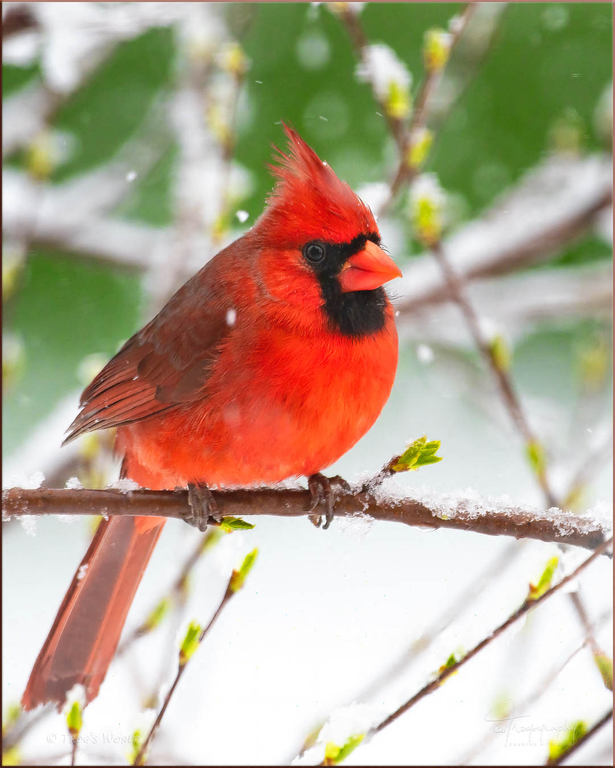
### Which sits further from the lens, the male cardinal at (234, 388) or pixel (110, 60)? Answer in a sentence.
In this photo, of pixel (110, 60) and the male cardinal at (234, 388), the more distant one is pixel (110, 60).

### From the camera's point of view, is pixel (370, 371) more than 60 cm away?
no

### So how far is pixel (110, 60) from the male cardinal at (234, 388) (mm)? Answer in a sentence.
The straight-line distance between pixel (110, 60) and the male cardinal at (234, 388) is 224 mm.

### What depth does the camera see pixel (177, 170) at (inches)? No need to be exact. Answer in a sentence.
The range from the camera to pixel (177, 170) is 22 in.

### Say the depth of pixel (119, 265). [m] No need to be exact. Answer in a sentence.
The depth of pixel (119, 265) is 0.56 m.

